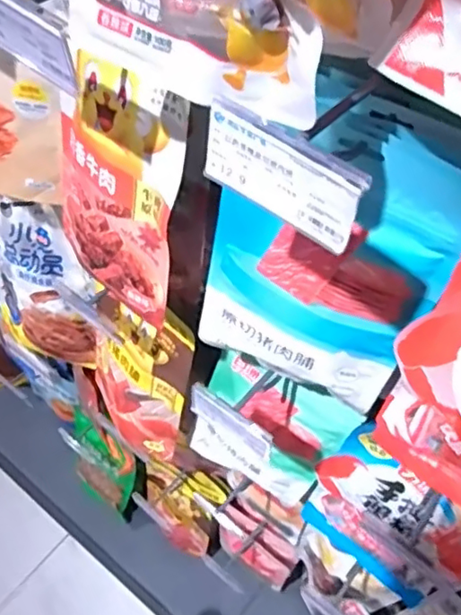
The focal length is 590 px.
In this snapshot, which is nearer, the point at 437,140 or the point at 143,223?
the point at 437,140

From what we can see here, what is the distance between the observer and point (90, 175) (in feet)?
1.587

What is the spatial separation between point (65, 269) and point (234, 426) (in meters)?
0.345

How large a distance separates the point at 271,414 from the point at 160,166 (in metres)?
0.330

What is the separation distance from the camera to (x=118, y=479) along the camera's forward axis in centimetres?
121.1

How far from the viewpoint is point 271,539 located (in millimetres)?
1103

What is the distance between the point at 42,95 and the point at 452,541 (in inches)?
22.49

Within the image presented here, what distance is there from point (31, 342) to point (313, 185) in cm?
68.5

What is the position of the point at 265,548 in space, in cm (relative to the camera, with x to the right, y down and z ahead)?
(6.7, 45.5, 110.7)

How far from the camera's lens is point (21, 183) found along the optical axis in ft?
1.913

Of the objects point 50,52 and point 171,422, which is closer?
point 50,52

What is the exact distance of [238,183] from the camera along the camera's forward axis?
0.960 feet

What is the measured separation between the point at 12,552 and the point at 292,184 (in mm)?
1795

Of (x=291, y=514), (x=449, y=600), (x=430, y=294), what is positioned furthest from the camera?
(x=291, y=514)

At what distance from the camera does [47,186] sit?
22.98 inches

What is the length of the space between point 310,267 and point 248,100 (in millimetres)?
162

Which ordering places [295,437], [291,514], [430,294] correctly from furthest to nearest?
1. [291,514]
2. [295,437]
3. [430,294]

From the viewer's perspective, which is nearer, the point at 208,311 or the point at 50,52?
the point at 50,52

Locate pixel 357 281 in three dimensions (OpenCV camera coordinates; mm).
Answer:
(88, -18, 407)

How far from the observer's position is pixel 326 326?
17.49 inches

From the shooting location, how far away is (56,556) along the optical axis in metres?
1.453

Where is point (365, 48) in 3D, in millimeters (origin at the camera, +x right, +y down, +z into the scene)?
(70, -133, 306)

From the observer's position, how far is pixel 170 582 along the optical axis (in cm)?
129.0
